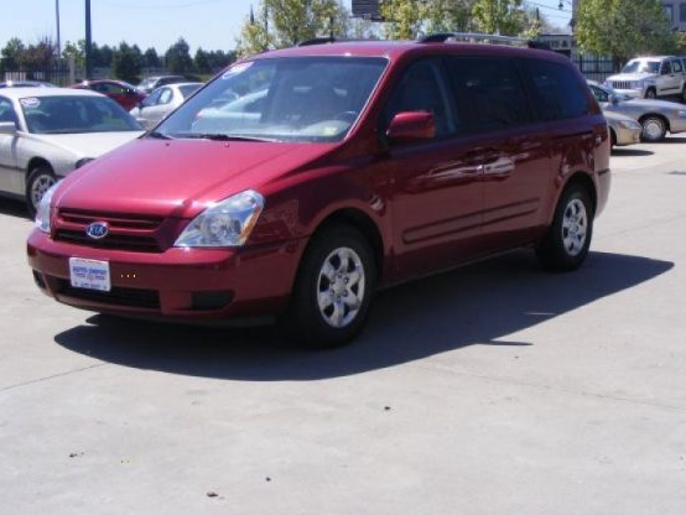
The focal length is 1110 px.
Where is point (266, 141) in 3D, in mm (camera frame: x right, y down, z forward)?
(-482, -734, 7009)

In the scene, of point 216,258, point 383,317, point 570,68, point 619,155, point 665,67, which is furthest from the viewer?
point 665,67

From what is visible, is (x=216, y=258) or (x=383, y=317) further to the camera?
(x=383, y=317)

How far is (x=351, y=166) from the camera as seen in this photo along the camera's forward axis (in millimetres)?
6820

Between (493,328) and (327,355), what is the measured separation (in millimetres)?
1272

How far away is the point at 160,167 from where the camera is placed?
682 centimetres

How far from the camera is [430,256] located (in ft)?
24.7

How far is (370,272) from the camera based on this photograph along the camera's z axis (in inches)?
272

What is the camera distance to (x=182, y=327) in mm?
7289

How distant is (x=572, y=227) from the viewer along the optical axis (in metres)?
9.20

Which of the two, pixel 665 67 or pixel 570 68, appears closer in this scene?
pixel 570 68

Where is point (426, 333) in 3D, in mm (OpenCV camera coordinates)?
(540, 491, 7163)

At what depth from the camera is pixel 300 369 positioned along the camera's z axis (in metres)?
6.30

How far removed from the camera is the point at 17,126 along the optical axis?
40.6 feet

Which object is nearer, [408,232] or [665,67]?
[408,232]

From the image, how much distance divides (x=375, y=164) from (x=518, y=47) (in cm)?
259

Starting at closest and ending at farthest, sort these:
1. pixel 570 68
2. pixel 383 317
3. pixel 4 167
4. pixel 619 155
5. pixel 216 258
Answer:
pixel 216 258
pixel 383 317
pixel 570 68
pixel 4 167
pixel 619 155

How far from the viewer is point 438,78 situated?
307 inches

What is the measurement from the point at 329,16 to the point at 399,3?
627 centimetres

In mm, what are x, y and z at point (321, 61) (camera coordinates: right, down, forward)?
(-151, -1363, 7656)

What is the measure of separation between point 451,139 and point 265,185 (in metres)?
1.84

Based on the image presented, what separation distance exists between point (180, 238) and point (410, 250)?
172 centimetres

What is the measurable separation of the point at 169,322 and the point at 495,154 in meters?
2.92
